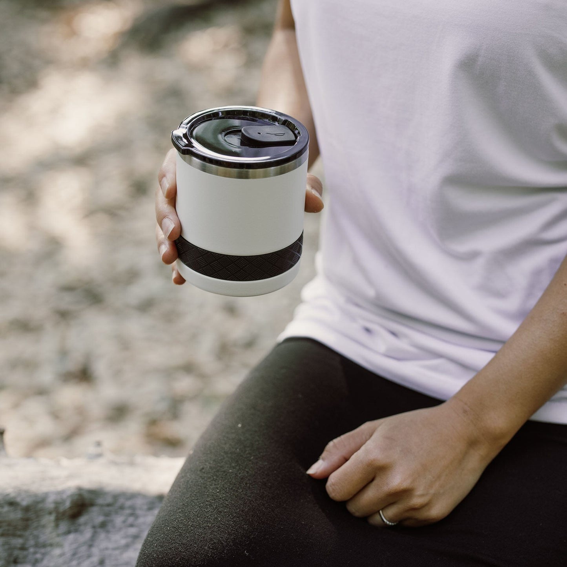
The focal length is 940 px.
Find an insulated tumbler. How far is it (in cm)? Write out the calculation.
Location: (241, 199)
Endpoints: (239, 295), (243, 106)
Span in pixels = sqrt((243 - 239)^2 + (295 - 106)^2) = 189 px
Real span: about 12.7 cm
Distance from the camera = focal length * real span / span in pixels = 940 * 12.7 / 189 = 63.2 cm
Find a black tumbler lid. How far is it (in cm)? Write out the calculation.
Location: (241, 137)
Endpoints: (171, 135), (308, 139)
Span in pixels = sqrt((308 - 171)^2 + (139 - 135)^2) = 137 px
Real span: about 9.1 cm
Distance from the camera = focal length * real span / span in pixels = 940 * 9.1 / 137 = 62.4 cm
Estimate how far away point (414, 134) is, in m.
0.744
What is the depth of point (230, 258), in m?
0.637
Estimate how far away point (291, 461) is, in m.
0.758
